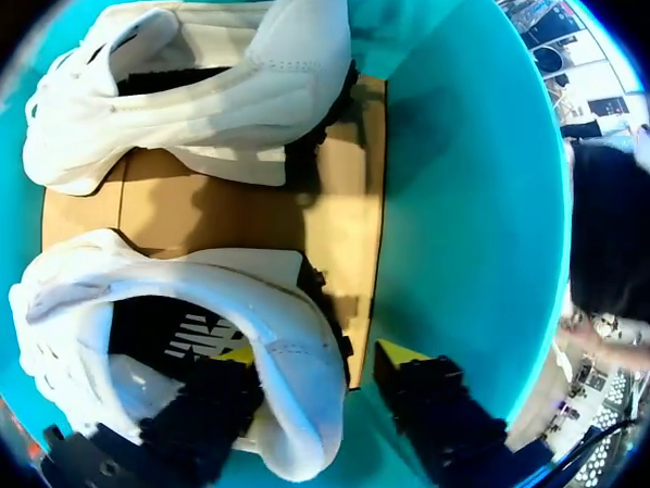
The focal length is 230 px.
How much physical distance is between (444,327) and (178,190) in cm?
18.6

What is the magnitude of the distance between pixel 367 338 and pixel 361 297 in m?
0.037

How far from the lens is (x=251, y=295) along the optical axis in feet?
0.232

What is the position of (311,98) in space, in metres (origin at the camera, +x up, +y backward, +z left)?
(0.057, -0.077, 0.005)

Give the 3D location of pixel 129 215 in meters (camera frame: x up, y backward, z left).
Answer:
(0.024, -0.129, 0.150)

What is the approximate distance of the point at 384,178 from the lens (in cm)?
17.1

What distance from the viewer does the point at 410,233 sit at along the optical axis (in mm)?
135

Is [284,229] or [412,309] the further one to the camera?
[284,229]

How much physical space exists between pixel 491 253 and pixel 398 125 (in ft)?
0.399

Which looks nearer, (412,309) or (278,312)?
(278,312)

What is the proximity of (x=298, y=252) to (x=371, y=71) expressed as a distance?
167 millimetres

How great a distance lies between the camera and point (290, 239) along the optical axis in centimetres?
15.9

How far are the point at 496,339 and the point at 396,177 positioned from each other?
12.4 centimetres

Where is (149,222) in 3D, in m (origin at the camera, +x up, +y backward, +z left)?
(0.018, -0.134, 0.130)

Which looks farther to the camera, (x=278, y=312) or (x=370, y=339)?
(x=370, y=339)

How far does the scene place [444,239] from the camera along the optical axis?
10.4 centimetres

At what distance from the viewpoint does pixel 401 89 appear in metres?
0.142

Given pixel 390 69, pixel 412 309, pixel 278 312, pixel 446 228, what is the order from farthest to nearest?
1. pixel 390 69
2. pixel 412 309
3. pixel 446 228
4. pixel 278 312

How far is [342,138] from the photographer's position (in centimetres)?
16.2

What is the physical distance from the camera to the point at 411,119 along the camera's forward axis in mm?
134

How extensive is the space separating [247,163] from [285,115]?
53 mm

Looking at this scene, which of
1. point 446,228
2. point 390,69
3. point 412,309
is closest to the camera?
point 446,228

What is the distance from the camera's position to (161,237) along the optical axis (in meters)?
0.137
